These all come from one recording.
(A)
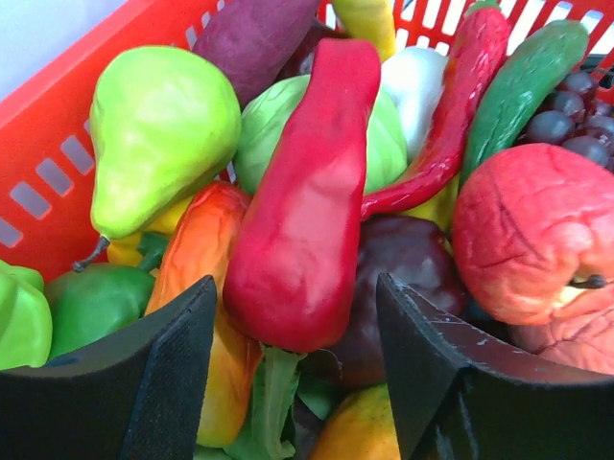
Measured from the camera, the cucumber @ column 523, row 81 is 207 millimeters away.
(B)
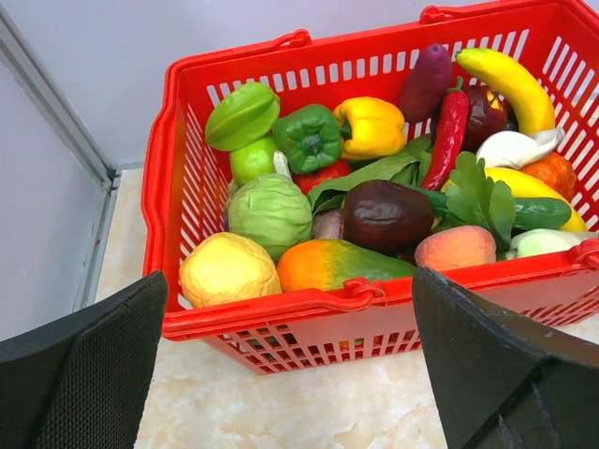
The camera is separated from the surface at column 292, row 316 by 263 millimeters.
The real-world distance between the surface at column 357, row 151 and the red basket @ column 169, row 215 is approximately 228 millimeters.
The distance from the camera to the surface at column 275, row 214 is 367 millimeters.
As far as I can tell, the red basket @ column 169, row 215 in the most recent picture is 328 millimeters from the camera.
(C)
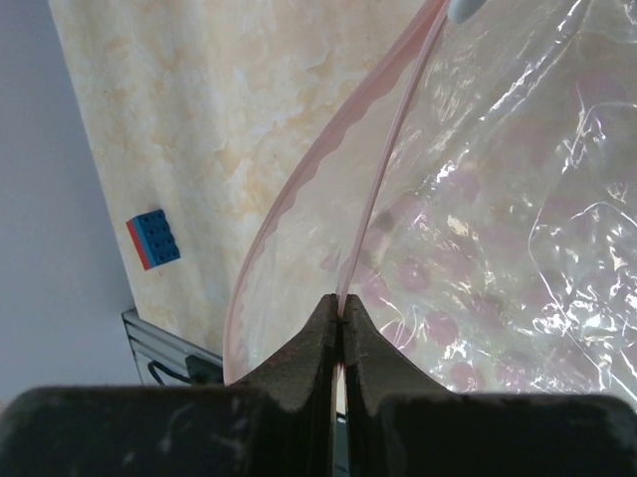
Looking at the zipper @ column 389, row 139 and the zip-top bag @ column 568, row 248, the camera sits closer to the zip-top bag.
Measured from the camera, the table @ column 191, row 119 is 434 millimeters away.
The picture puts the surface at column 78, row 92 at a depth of 602 millimeters.
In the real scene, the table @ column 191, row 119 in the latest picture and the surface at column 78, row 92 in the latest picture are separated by 271 millimeters, point to point.
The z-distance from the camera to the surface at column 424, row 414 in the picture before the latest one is 430 millimeters.
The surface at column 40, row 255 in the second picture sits 544 millimeters from the camera.
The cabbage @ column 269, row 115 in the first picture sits 207 millimeters from the camera.
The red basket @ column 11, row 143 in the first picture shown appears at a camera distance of 173 millimeters.
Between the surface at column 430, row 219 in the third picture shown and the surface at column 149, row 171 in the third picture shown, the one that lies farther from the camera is the surface at column 149, row 171 in the third picture shown.
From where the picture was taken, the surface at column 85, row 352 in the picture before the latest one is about 87 millimeters away.
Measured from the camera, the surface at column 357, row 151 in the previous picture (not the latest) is 459 millimeters away.
